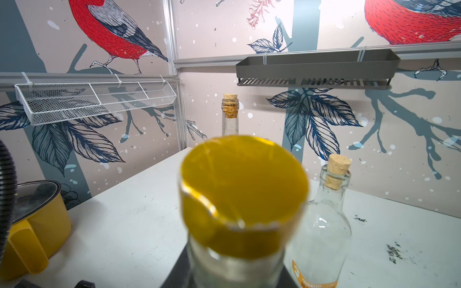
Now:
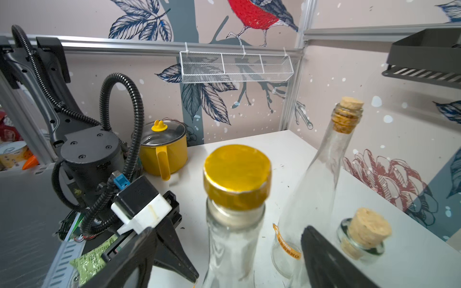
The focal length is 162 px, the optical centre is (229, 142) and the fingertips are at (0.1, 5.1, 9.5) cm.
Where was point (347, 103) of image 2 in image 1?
[228, 96]
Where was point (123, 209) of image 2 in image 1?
out of view
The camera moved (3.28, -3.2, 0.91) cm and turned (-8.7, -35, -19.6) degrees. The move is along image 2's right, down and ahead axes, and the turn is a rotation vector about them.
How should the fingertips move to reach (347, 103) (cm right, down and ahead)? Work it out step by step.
Match in image 1: (228, 96)
Lens distortion: small, but non-square pixels can throw off triangulation
Depth ≈ 18.0 cm
Right of the camera ≈ 13.2 cm
Down from the camera ≈ -4.1 cm
From the fingertips = (right, down, depth) - fingertips = (13.2, -4.1, 18.0) - (0.1, 5.1, 9.5) = (13.1, -9.2, 8.5) cm
Between the fingers? no
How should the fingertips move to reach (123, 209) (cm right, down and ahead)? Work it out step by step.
Match in image 1: out of view, so can't triangulate
Depth ≈ 15.2 cm
Right of the camera ≈ -10.0 cm
Down from the camera ≈ 5.9 cm
From the fingertips = (right, down, depth) - fingertips = (-10.0, 5.9, 15.2) - (0.1, 5.1, 9.5) = (-10.1, 0.8, 5.7) cm
Between the fingers? no
